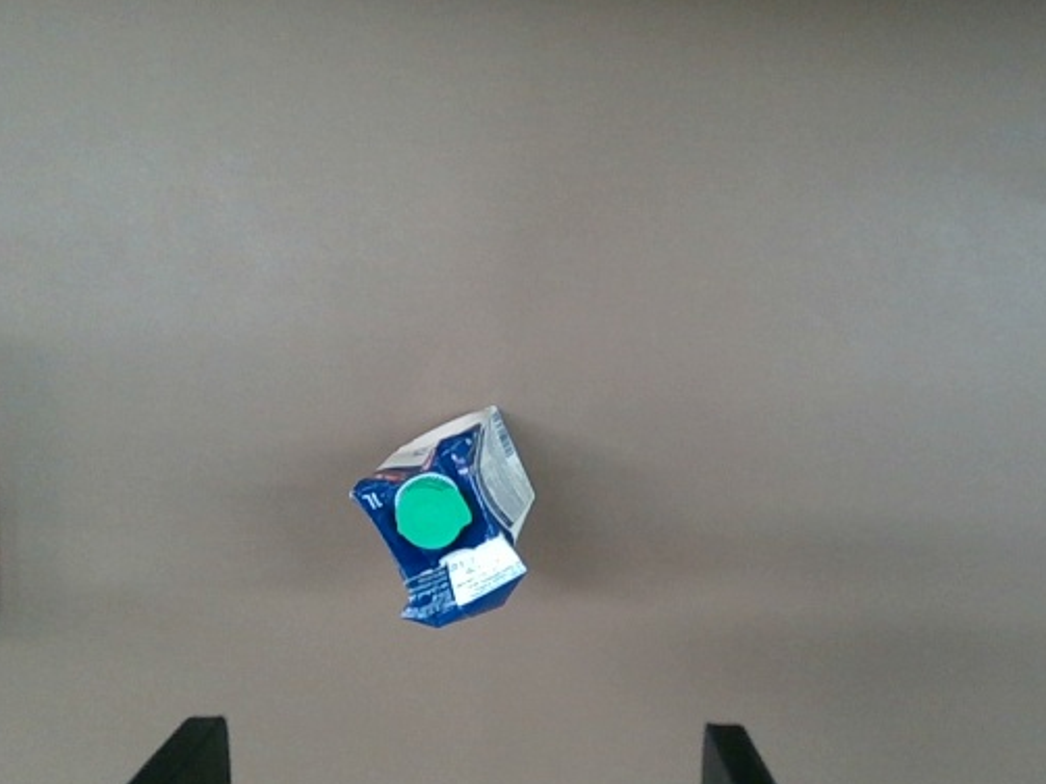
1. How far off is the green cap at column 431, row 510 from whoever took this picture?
That's 389 millimetres.
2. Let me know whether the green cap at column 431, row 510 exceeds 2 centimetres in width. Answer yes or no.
Yes
